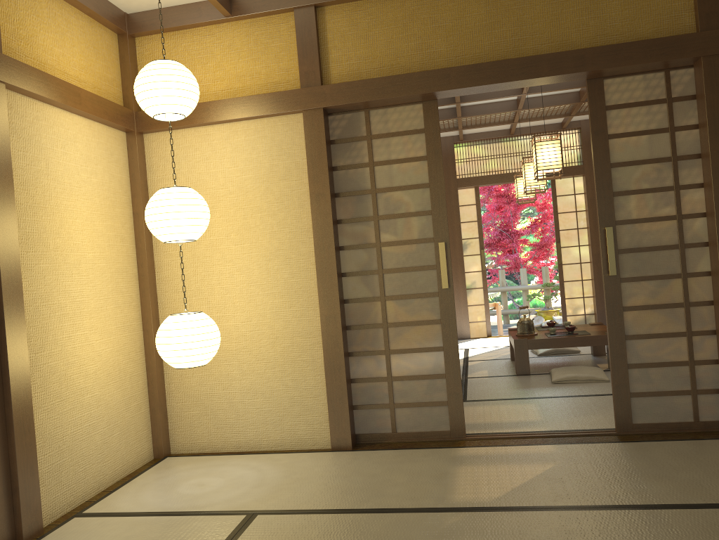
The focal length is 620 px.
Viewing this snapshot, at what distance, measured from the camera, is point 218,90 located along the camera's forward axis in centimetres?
422

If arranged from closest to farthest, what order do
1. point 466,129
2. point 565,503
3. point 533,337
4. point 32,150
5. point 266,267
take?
point 565,503 < point 32,150 < point 266,267 < point 533,337 < point 466,129

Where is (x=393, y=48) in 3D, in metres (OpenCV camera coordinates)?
(0.22, -1.42, 4.01)

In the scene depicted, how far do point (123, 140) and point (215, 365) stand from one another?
164 cm

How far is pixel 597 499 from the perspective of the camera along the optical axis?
289cm

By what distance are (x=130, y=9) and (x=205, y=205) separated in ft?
5.51

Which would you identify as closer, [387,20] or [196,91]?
[196,91]

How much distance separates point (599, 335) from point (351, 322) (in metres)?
2.89

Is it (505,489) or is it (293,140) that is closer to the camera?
(505,489)

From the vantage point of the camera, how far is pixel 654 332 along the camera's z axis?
3.88 meters

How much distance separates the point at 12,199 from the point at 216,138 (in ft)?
4.87

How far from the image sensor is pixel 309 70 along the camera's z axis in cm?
406

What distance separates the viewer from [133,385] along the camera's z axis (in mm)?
4072

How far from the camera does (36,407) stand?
3.18 m

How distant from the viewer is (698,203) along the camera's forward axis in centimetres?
382

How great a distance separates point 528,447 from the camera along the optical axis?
376 cm

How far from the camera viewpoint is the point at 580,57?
3.74m

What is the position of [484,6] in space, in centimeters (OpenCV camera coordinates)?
(78, -165, 390)

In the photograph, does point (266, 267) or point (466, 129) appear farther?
point (466, 129)

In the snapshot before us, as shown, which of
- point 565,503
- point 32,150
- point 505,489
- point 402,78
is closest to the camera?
point 565,503

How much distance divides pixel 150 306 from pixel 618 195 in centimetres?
314

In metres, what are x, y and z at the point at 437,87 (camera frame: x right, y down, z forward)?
(0.49, -1.14, 3.89)

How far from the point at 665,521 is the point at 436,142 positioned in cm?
252
